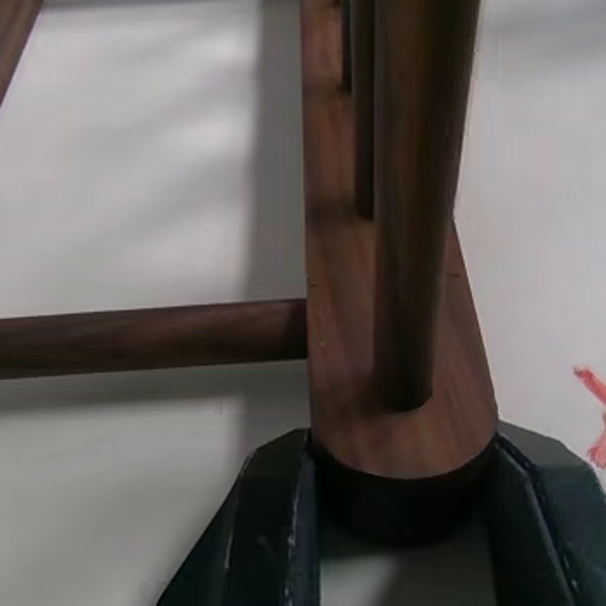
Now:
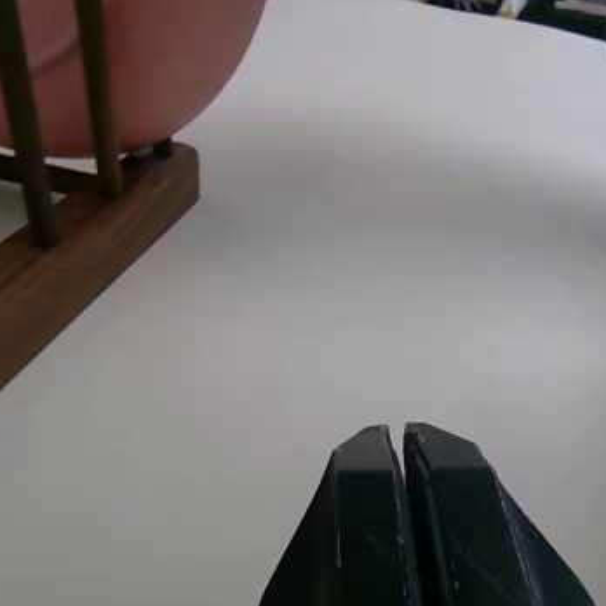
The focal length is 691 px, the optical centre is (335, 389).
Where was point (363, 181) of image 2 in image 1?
out of view
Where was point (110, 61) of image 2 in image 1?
out of view
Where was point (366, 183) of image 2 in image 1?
out of view
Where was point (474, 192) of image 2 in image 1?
out of view
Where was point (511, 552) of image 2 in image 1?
on the gripper
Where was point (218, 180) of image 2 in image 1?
out of view
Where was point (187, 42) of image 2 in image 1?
out of view
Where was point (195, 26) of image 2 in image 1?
out of view
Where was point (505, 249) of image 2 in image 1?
out of view
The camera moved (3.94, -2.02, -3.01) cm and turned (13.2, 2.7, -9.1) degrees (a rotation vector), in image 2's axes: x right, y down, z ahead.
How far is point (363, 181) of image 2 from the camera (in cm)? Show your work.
In image 1: out of view, so can't triangulate
Depth by eye ≈ 30.5 cm
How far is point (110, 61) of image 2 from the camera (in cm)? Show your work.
In image 1: out of view, so can't triangulate
Depth by eye ≈ 21.2 cm
